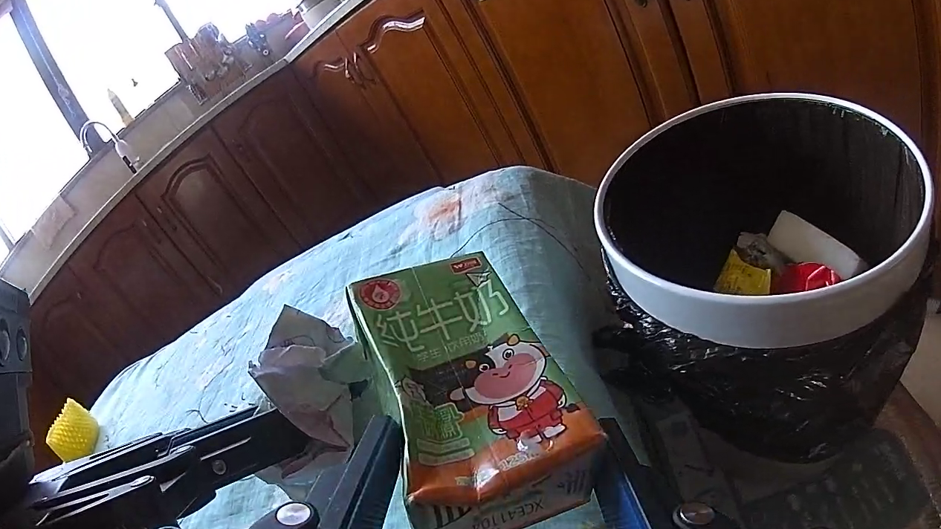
Where in the image can you see a white-rimmed trash bin? If something is missing from the image, reply "n/a". Answer: (763, 310)
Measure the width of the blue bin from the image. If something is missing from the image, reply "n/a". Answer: n/a
need width of the green milk carton
If something is missing from the image, reply "n/a". Answer: 0.037m
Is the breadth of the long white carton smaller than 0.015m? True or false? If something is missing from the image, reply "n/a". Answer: n/a
